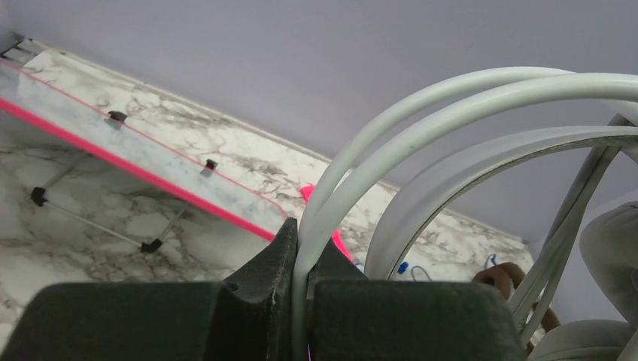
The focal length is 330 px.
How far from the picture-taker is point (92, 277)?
1.220ft

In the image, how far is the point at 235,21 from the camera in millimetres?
494

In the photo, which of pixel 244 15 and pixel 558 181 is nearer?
pixel 244 15

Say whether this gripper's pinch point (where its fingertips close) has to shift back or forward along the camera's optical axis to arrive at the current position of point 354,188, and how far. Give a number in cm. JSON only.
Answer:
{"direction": "back", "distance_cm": 5.8}

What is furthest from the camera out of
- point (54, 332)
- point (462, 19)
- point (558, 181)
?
point (558, 181)

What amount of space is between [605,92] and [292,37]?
1.572ft

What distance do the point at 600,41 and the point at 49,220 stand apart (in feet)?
2.574

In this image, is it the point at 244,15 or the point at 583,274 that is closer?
the point at 244,15

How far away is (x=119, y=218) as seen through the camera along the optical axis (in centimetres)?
42.4

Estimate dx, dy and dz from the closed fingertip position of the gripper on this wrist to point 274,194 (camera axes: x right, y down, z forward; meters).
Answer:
(-0.075, -0.001, 0.416)

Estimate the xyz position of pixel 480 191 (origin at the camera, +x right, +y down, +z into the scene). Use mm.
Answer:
(360, 17, 737)

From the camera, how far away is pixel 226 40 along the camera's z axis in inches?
20.39

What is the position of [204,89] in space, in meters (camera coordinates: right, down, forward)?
(-0.214, -0.171, 0.589)

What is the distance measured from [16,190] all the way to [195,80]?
0.305m

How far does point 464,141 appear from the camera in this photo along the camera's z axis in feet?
2.086

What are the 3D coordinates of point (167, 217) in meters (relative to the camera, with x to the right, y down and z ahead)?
(-0.217, 0.047, 0.453)

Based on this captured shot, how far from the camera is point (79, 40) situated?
0.536m

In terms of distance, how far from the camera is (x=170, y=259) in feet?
1.389

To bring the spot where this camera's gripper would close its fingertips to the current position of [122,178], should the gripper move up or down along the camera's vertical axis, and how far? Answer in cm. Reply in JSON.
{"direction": "up", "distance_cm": 2.7}

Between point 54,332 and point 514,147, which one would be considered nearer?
point 54,332

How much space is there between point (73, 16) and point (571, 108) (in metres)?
0.836

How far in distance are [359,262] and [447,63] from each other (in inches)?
14.09

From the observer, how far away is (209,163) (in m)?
0.504

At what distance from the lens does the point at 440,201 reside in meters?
0.110

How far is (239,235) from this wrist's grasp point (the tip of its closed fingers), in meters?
0.363

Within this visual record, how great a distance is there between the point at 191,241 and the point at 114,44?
0.363 meters

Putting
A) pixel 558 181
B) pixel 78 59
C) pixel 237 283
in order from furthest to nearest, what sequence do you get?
pixel 558 181 → pixel 78 59 → pixel 237 283
